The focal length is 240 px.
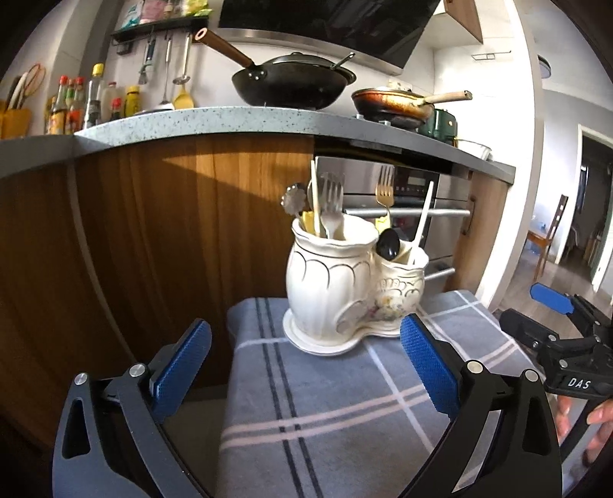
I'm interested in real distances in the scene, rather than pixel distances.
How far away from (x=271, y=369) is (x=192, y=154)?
35.0 cm

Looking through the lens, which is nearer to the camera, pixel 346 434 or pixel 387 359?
pixel 346 434

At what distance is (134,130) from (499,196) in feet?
4.170

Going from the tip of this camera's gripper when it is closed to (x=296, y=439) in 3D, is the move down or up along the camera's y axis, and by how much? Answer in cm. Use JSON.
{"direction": "down", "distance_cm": 13.8}

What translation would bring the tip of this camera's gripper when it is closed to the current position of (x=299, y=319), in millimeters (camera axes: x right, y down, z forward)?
(-7, 37, 120)

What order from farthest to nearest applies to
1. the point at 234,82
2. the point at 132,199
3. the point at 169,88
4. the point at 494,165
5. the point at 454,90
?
1. the point at 454,90
2. the point at 494,165
3. the point at 169,88
4. the point at 234,82
5. the point at 132,199

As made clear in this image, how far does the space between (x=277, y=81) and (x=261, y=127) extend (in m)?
0.274

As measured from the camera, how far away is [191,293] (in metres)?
0.446

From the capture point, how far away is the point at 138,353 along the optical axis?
1.465 ft

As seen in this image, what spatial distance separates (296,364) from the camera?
10.08 inches

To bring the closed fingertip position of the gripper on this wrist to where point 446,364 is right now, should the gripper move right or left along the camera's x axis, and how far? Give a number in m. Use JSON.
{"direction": "right", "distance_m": 0.052}

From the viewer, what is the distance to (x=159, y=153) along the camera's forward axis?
315 mm

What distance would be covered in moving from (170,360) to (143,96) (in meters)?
1.008

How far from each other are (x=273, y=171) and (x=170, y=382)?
1.304 feet

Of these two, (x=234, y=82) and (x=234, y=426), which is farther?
(x=234, y=82)

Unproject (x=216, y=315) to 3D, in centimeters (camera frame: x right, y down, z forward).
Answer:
(-20.2, 13.9, 49.0)

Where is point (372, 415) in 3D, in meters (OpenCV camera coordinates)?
(0.068, 0.167, 0.194)

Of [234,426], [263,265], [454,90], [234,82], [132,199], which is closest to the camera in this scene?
[234,426]

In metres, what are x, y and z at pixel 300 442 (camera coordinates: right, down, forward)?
(-0.006, 0.174, 0.166)

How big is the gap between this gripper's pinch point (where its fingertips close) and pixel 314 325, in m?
0.119

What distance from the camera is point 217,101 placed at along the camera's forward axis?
29.25 inches

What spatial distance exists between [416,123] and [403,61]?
508 millimetres

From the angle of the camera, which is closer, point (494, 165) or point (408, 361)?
point (408, 361)

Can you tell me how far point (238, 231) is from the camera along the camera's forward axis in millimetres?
434

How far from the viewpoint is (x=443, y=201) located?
0.628 metres

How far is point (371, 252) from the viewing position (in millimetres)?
227

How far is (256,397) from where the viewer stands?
210 millimetres
